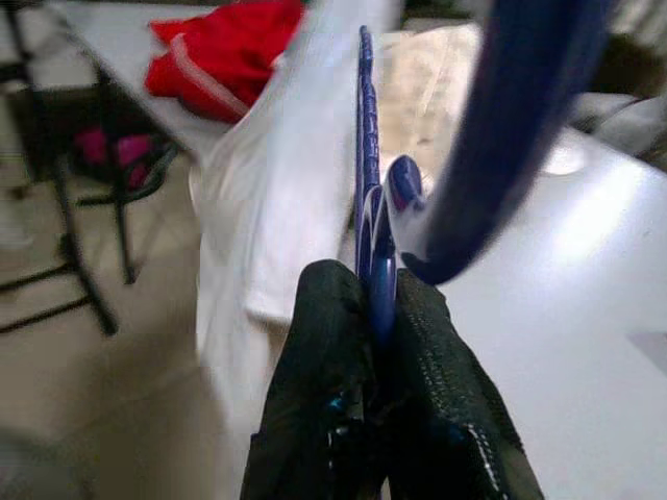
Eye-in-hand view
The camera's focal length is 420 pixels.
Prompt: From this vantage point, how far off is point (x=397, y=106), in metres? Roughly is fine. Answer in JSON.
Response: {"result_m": 0.48}

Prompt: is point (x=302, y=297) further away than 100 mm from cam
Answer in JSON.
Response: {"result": false}

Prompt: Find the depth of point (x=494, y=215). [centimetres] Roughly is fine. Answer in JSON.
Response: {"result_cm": 6}

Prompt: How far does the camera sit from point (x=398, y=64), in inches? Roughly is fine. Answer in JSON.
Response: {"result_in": 20}

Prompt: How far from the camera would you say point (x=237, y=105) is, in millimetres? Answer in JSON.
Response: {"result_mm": 474}

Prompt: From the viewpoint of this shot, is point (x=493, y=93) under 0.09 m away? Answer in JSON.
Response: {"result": true}

